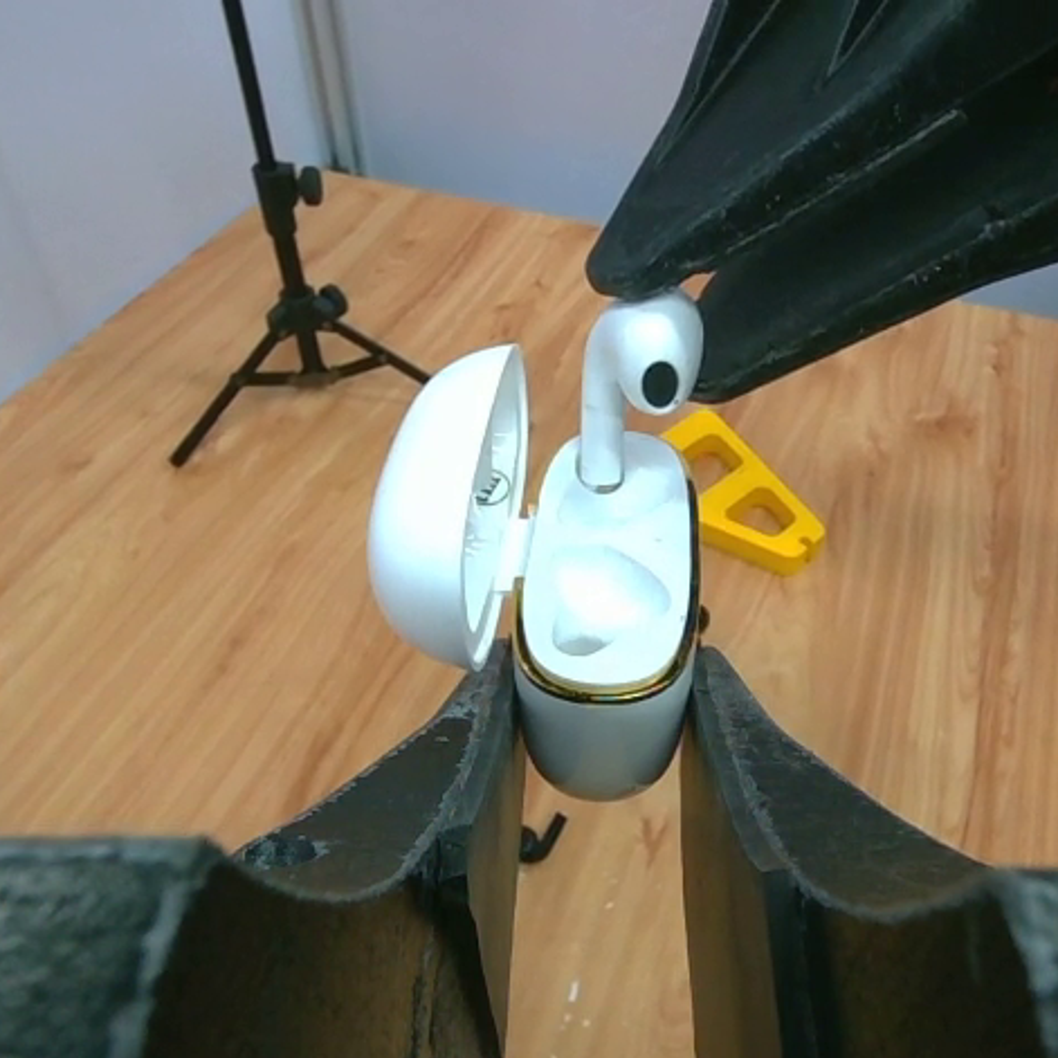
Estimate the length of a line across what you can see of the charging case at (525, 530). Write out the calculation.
True span ≈ 4.7 cm
Edges: (407, 413), (688, 691)
Span in pixels = √((688 - 407)² + (691 - 413)²) = 395 px
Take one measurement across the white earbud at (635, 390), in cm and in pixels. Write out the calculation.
True span ≈ 1.4 cm
Edges: (582, 387), (687, 394)
Span in pixels = √((687 - 582)² + (394 - 387)²) = 105 px
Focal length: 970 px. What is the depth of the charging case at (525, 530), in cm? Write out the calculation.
Distance = focal length · true span / span in pixels = 970 · 4.7 / 395 = 11.5 cm
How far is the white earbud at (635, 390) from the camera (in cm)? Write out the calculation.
Distance = focal length · true span / span in pixels = 970 · 1.4 / 105 = 12.9 cm
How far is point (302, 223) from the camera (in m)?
0.805
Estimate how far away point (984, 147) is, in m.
0.121
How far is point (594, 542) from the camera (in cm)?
12.3
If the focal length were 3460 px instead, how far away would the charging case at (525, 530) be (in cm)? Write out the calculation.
Distance = focal length · true span / span in pixels = 3460 · 4.7 / 395 = 41.2 cm
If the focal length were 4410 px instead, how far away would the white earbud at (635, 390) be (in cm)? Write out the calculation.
Distance = focal length · true span / span in pixels = 4410 · 1.4 / 105 = 58.8 cm
